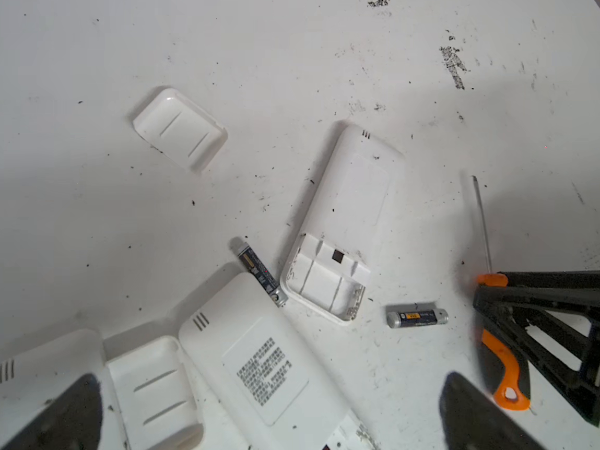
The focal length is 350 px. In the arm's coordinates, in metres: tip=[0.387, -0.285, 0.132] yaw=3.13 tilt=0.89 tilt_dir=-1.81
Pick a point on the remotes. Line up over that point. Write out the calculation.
Remotes: at (345, 208)
Spot straight below the gripper: (214, 369)
Gap right in the picture ~ 0.083 m
Gap up in the picture ~ 0.090 m
Picture right, in the arm's axes = (cos(yaw), sin(yaw)) = (cos(3.13), sin(3.13)) = (-1.000, 0.012)
Picture up, in the arm's axes = (-sin(yaw), cos(yaw)) = (-0.012, -1.000)
Move = gap right * picture right + gap up * picture up = 0.083 * (-1.000, 0.012) + 0.090 * (-0.012, -1.000) = (-0.084, -0.089) m
New position = tip + move = (0.387, -0.285) + (-0.084, -0.089) = (0.303, -0.374) m
Distance to move = sqrt((-0.084)**2 + (-0.089)**2) = 0.122 m
Lined up to begin with (within 0.02 m)? 0.122 >= 0.02, so no
